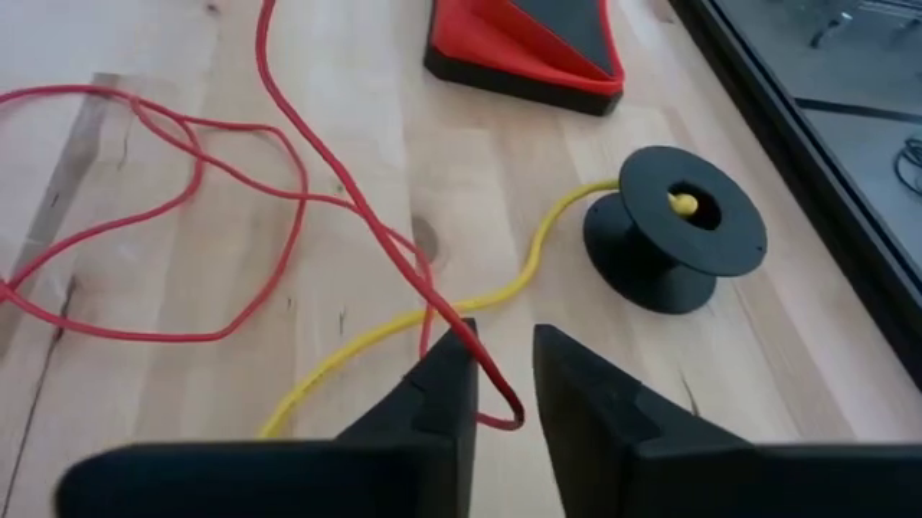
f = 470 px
### Could you tell me the width of the small black reel located at (660, 252) (millimeters)? Just the number.
51

### Let me know the depth of the small black reel located at (660, 252). Use millimeters. Just the number.
176

